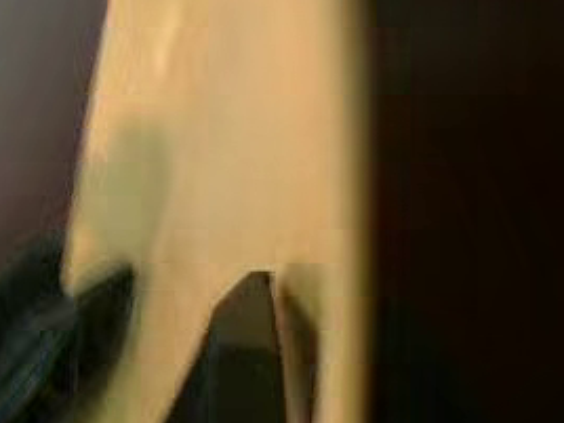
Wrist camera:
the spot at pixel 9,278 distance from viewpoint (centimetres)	26
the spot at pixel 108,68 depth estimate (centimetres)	23
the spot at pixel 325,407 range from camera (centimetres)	7
